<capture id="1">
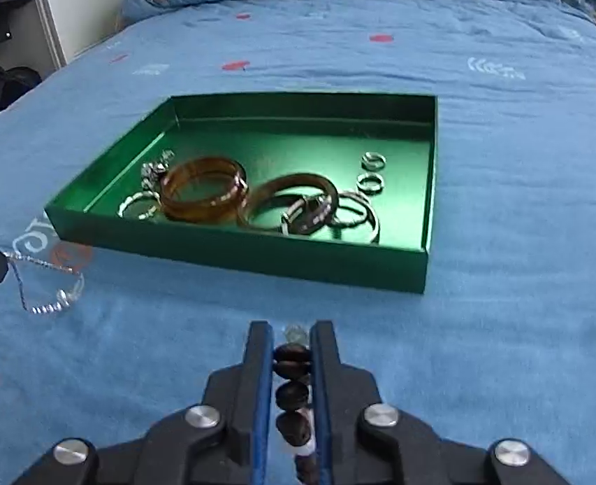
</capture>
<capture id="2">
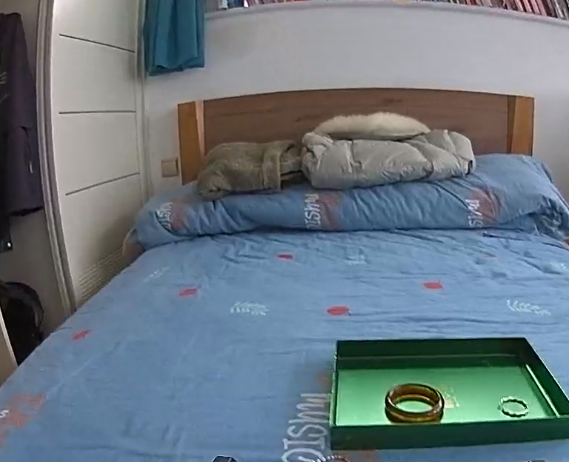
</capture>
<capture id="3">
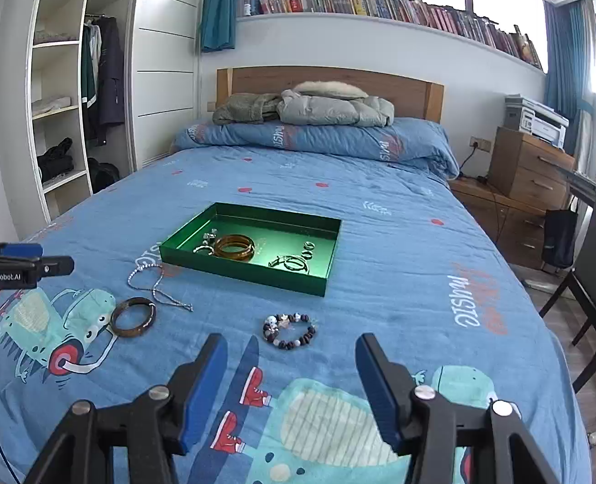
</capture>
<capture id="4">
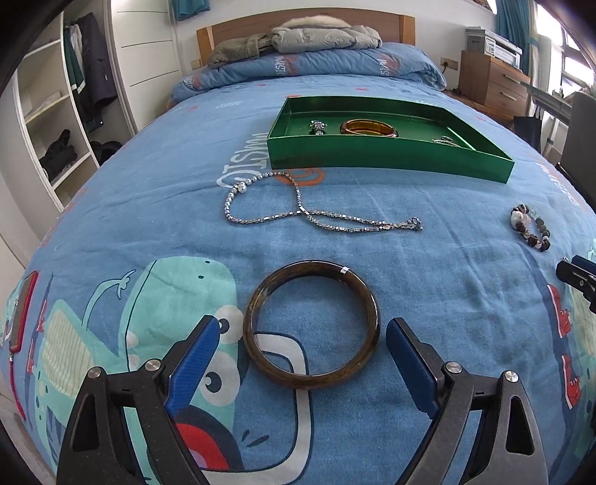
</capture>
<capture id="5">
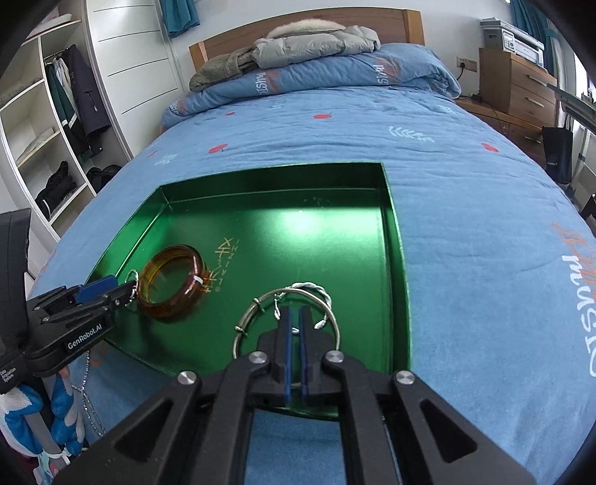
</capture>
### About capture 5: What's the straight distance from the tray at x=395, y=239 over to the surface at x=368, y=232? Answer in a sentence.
My estimate is 4.5 cm.

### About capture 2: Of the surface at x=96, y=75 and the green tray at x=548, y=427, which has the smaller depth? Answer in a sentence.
It looks like the green tray at x=548, y=427 is nearer.

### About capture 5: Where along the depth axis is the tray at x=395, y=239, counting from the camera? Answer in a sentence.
I'd say 15.0 cm.

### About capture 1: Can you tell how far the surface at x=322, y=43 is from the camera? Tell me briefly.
67.2 cm, roughly.

